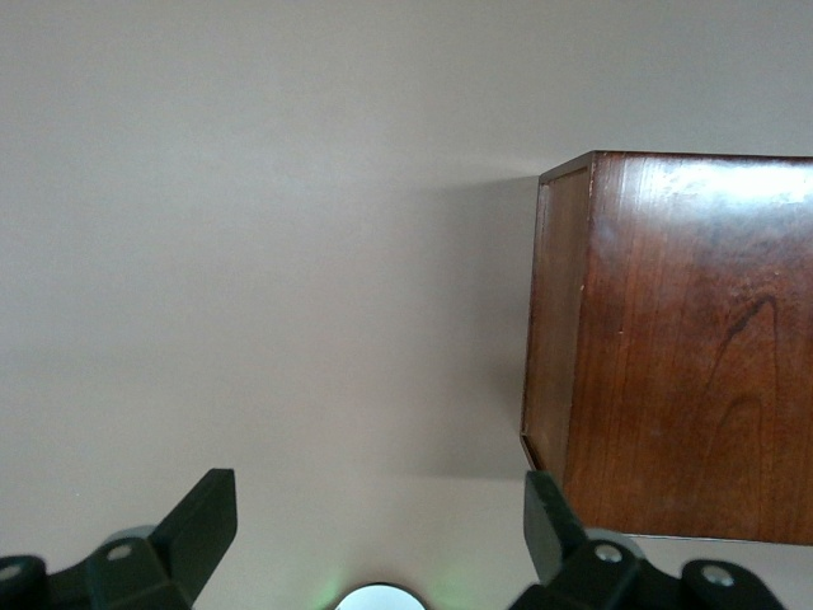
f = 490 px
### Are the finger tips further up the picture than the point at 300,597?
yes

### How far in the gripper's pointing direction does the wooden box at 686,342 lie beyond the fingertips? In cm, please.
26.0cm

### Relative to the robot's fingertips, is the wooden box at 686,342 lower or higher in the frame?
higher

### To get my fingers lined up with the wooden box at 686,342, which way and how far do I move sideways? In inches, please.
9.8in to the right

